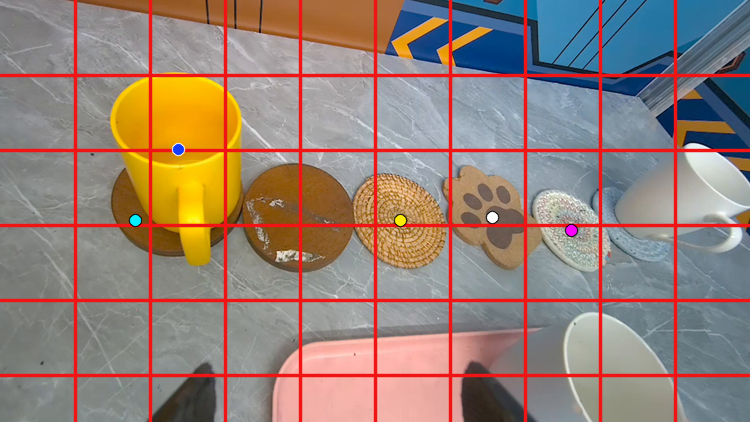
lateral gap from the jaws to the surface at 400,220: right 67 mm
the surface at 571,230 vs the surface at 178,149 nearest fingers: the surface at 178,149
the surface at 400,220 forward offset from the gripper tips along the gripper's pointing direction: 244 mm
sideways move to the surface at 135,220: left 170 mm
